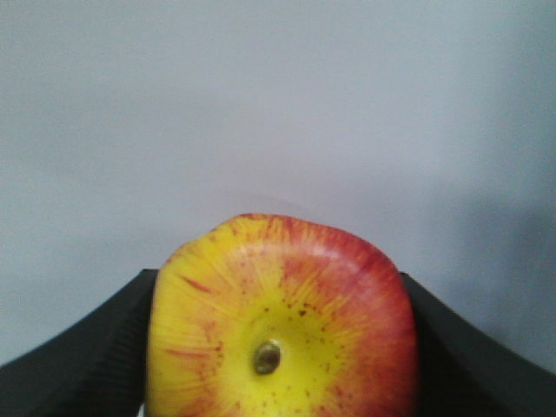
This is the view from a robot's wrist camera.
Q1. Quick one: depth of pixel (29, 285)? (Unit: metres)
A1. The depth is 0.173 metres.

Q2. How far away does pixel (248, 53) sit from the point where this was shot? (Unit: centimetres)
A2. Around 15.1 centimetres.

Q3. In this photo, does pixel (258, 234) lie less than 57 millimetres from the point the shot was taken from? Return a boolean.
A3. false

